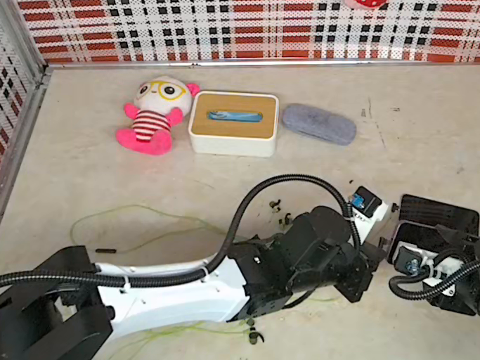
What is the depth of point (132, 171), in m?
1.047
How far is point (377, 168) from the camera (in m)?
1.051
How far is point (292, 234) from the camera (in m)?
0.616
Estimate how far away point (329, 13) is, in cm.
119.8
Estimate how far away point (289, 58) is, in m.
1.287
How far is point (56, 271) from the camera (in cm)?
46.6
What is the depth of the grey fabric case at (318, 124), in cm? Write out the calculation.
Edges: (280, 114), (355, 133)
Real size ~ 16.3 cm
Size in pixels = sqrt((355 - 280)**2 + (133 - 114)**2) = 77 px
Focal length ~ 510 px
Distance from the camera = focal length * real size / size in pixels = 510 * 16.3 / 77 = 108.0 cm
